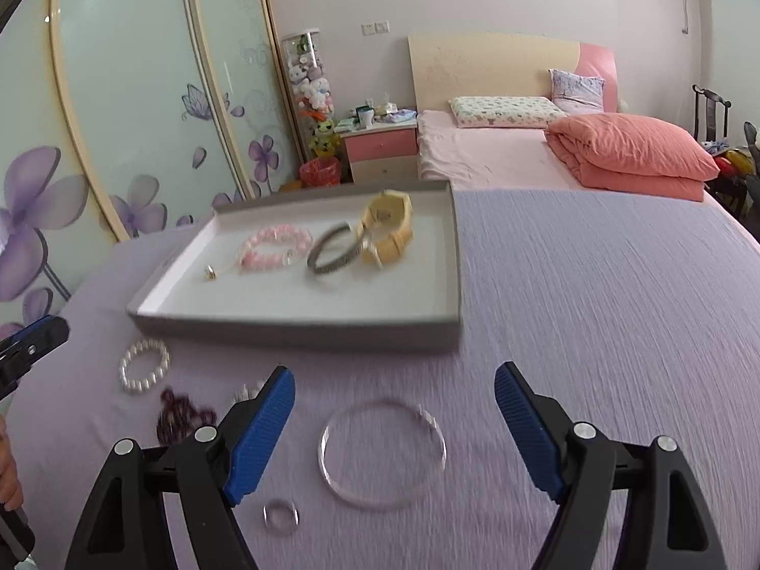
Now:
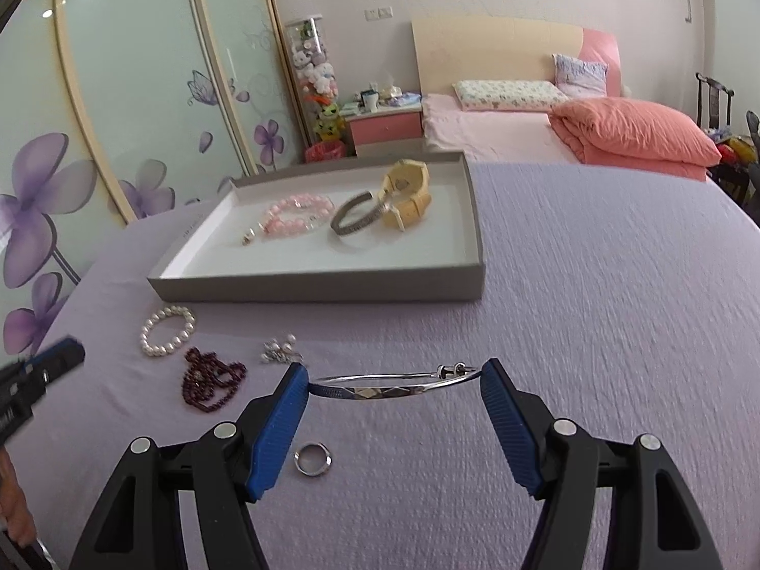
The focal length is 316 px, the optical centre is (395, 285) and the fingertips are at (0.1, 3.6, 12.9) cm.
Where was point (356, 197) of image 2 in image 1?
[334, 231]
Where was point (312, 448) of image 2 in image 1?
[279, 506]
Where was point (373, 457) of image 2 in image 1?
[339, 517]
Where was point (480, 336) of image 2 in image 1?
[456, 393]
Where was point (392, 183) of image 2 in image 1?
[373, 215]
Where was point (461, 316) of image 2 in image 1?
[436, 370]
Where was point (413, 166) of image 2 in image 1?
[395, 197]
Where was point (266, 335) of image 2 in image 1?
[237, 380]
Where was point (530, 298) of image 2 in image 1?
[513, 348]
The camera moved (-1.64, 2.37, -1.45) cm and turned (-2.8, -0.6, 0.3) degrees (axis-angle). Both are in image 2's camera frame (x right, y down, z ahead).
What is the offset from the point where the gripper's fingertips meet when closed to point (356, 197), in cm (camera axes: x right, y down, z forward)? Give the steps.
In image 1: (334, 231)
Lens distortion: small
With the camera's turn undone = (334, 231) rotated by (2.8, 0.6, -0.3) degrees = (337, 215)
Parallax in x = 337 - 356 = -19 px
Pixels from centre = 337 - 395 = -58 px
Depth = (focal length * move right - pixels from centre * move ahead) / parallax = (316 * (-1.64) - (-58) * (-1.45)) / (-19) = (-518.24 - 84.1) / (-19) = -602.34 / (-19) = 31.7 cm
Right of the camera ~ -4.0 cm
Down from the camera ~ -9.1 cm
From the fingertips = (right, down, depth) - fingertips = (-4.0, -9.1, 31.7) - (0.1, 3.6, 12.9) = (-4.1, -12.7, 18.8) cm
Would closing now pinch that exact spot? no
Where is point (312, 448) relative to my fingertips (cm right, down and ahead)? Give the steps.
In image 1: (279, 506)
Lens distortion: too large to triangulate
Depth by eye ~ 16.2 cm
Right of the camera ~ -4.8 cm
Down from the camera ~ 9.5 cm
From the fingertips = (right, down, depth) - fingertips = (-4.8, 9.5, 16.2) - (0.1, 3.6, 12.9) = (-4.9, 5.9, 3.3) cm
Would closing now pinch that exact spot? no
